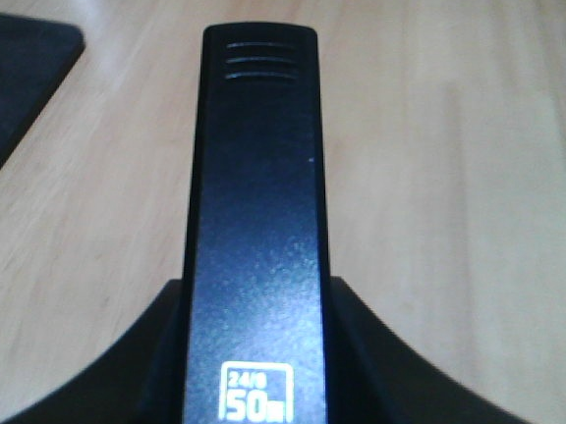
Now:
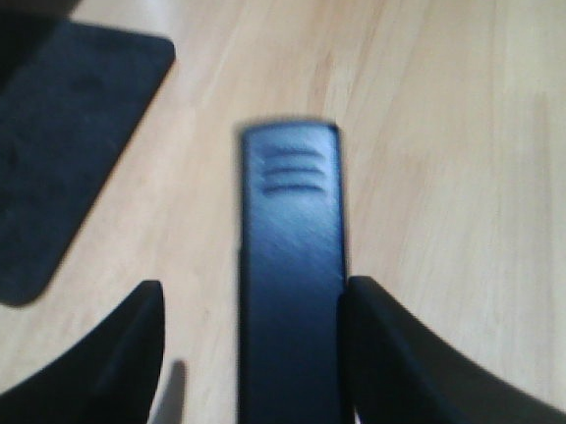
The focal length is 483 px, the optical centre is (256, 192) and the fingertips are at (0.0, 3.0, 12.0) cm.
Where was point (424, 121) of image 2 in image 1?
[340, 105]
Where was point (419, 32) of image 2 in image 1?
[334, 25]
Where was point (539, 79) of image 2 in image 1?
[450, 67]
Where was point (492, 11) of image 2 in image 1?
[404, 6]
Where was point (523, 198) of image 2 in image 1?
[437, 177]
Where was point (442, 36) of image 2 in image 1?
[357, 29]
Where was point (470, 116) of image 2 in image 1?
[384, 101]
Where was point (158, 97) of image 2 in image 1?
[64, 84]
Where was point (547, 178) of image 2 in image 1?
[460, 157]
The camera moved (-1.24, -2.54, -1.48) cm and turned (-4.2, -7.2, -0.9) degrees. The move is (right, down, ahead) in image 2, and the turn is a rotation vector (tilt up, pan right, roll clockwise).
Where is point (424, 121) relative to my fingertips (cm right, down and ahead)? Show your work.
Same point in image 1: (340, 105)
Lens distortion: small
Corrected for the turn = (340, 105) rotated by (4.2, 7.2, 0.9) degrees = (408, 66)
Parallax in y = 66 − 121 = -55 px
Pixels from centre = 66 − 192 = -126 px
Depth = (focal length × move down − pixels from centre × move ahead) / parallax = (483 × (-2.54) − (-126) × (-1.48)) / (-55) = (-1226.82 − 186.48) / (-55) = -1413.3 / (-55) = 25.7 cm
Right of the camera = (x − centre x) × depth / focal length = (424 − 256) × 25.7 / 483 = 8.9 cm
Down from the camera = (y − centre y) × depth / focal length = (121 − 192) × 25.7 / 483 = -3.8 cm
Offset = (right, down, depth) − fingertips = (8.9, -3.8, 25.7) − (0.0, 3.0, 12.0) = (8.9, -6.8, 13.7) cm
Between the fingers? no
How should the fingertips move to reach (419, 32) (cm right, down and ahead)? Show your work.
Same point in image 1: (334, 25)
Lens distortion: small
Corrected for the turn = (334, 25) rotated by (4.2, 7.2, 0.9) degrees = (404, -20)
Parallax in y = -20 − 32 = -52 px
Pixels from centre = -20 − 192 = -212 px
Depth = (focal length × move down − pixels from centre × move ahead) / parallax = (483 × (-2.54) − (-212) × (-1.48)) / (-52) = (-1226.82 − 313.76) / (-52) = -1540.58 / (-52) = 29.6 cm
Right of the camera = (x − centre x) × depth / focal length = (419 − 256) × 29.6 / 483 = 10.0 cm
Down from the camera = (y − centre y) × depth / focal length = (32 − 192) × 29.6 / 483 = -9.8 cm
Offset = (right, down, depth) − fingertips = (10.0, -9.8, 29.6) − (0.0, 3.0, 12.0) = (10.0, -12.8, 17.6) cm
Between the fingers? no
